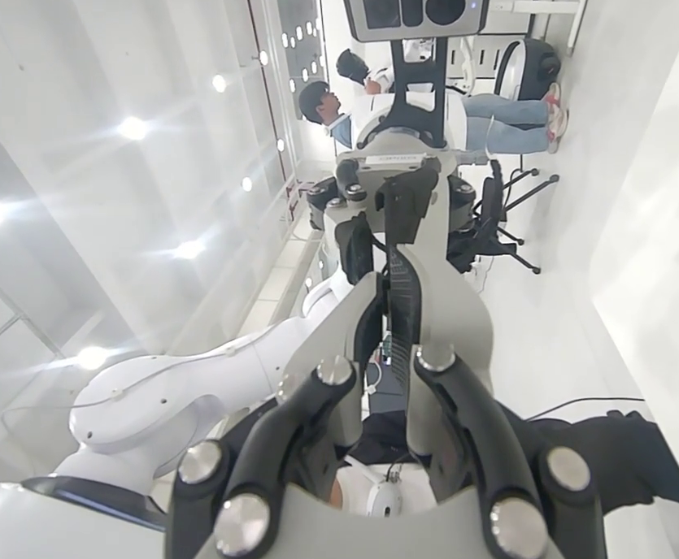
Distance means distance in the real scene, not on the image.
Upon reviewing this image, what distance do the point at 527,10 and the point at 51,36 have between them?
334.1cm

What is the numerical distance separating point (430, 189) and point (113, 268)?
3.912 metres

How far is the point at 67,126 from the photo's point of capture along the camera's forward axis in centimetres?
305.4

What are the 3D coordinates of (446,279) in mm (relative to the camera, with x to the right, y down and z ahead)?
(32, 0, 105)

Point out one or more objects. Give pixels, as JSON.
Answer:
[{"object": "black ridged zip tie", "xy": [404, 311]}]

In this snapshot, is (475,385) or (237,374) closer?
(475,385)

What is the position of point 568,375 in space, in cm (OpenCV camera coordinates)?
(130.6, 54.7, 190.7)

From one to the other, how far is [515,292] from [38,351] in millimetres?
3891

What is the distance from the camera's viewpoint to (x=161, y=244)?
394.0cm

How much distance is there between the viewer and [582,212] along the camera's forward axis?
1803mm

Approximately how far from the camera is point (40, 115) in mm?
2896

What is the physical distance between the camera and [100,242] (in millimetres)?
3368

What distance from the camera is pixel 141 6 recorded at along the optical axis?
11.495ft

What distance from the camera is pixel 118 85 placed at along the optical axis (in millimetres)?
3371

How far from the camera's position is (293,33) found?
5.332 metres

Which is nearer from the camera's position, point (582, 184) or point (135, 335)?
point (582, 184)

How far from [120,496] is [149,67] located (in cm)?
420.2

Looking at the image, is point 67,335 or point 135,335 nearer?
point 67,335
